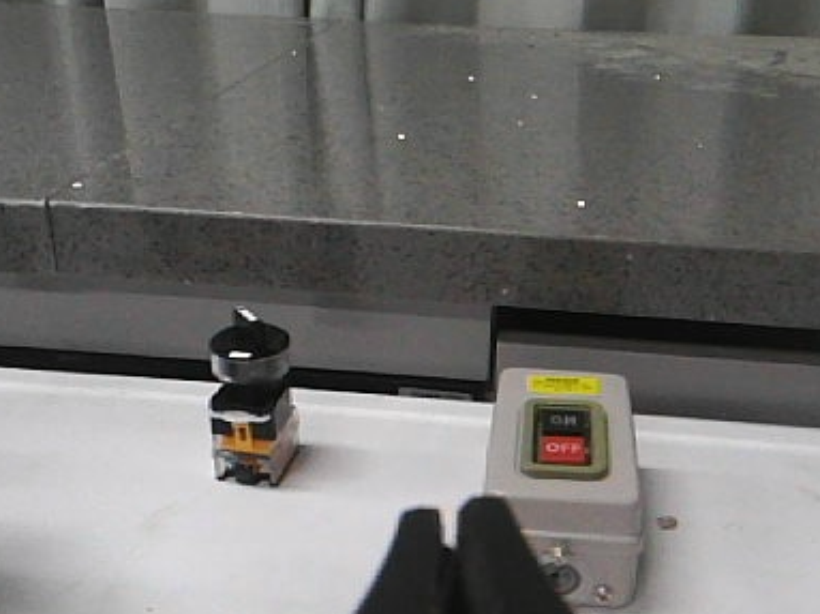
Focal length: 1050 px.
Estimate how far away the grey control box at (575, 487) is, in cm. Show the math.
True span ≈ 5.5 cm
Edges: (487, 487), (639, 487)
Apparent span = 639 - 487 = 152 px
Distance from the camera = focal length · true span / apparent span = 1050 · 5.5 / 152 = 38.0 cm
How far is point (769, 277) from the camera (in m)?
0.48
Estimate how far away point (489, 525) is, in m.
0.11
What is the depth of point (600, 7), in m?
1.09
